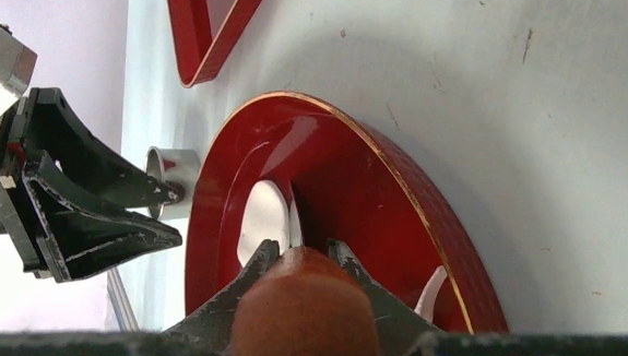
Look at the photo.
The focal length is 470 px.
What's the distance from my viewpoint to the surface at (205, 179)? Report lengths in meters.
0.34
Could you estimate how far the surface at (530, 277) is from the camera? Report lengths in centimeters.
15
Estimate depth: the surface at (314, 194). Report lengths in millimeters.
259
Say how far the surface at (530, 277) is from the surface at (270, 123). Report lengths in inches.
7
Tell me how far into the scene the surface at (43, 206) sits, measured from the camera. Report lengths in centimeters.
27
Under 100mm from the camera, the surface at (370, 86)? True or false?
False.
